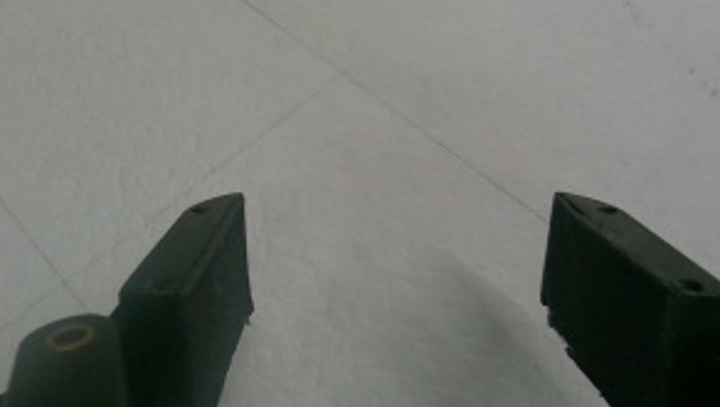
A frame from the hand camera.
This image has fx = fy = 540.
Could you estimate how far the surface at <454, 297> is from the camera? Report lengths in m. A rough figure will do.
0.13
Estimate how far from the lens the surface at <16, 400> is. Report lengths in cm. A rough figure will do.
5
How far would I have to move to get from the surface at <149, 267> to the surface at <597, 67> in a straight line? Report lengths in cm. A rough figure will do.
14
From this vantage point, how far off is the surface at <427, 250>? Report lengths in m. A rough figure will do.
0.13
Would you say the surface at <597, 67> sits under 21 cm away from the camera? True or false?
True.
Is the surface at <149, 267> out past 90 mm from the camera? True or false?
False.
